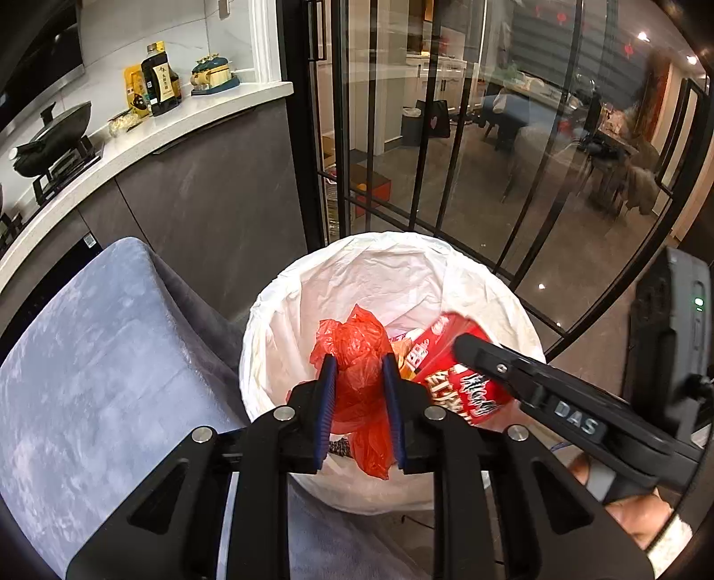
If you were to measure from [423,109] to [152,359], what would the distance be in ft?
1.990

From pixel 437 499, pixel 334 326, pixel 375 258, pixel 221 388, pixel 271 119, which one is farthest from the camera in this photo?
pixel 271 119

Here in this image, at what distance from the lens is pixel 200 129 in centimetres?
50.1

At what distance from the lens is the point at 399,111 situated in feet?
1.682

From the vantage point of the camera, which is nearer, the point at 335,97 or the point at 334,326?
the point at 334,326

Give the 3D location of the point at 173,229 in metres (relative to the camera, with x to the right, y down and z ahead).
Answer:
(-0.494, -0.160, 0.603)

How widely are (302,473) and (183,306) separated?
1.360 feet

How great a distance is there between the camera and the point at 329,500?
13.7 cm

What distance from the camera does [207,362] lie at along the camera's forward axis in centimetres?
22.3

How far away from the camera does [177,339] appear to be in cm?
20.4

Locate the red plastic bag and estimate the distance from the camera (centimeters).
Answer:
(357,352), 11.8 centimeters

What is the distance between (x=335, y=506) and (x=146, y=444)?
151 mm

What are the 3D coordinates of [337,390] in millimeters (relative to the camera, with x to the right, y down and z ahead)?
(-9, 44, 115)

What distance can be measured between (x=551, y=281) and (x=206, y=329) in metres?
0.712

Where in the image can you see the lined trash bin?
[393, 285]

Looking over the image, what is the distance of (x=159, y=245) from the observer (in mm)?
589

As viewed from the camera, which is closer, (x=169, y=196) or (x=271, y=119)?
(x=169, y=196)

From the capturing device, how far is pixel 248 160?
0.668 meters

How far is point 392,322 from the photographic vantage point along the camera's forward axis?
0.363 m
